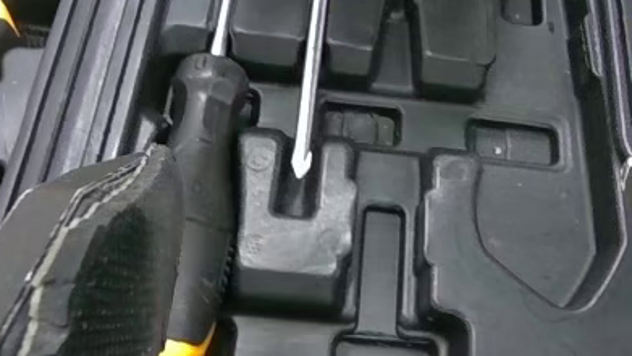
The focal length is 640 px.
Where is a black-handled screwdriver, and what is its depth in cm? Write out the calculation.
Pixel: (210, 83)
Edges: (173, 127), (234, 131)
Size in the image = sqrt((234 - 173)^2 + (131 - 127)^2) = 61 px
Real size ≈ 1.6 cm
Depth = focal length * real size / size in the image = 640 * 1.6 / 61 = 16.8 cm
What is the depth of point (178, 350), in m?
0.142
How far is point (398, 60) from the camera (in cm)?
19.4
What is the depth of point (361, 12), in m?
0.191
